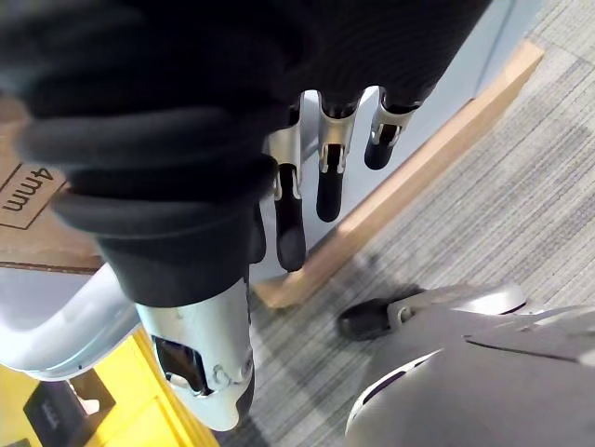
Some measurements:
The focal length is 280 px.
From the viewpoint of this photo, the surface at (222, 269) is 0.063 m away.
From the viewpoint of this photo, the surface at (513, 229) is 0.512 m away.
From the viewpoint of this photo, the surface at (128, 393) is 0.461 m away.
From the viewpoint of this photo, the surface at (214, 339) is 0.071 m away.
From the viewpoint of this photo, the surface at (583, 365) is 0.108 m away.
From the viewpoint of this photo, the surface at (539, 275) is 0.492 m away.
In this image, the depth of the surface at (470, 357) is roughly 0.159 m.
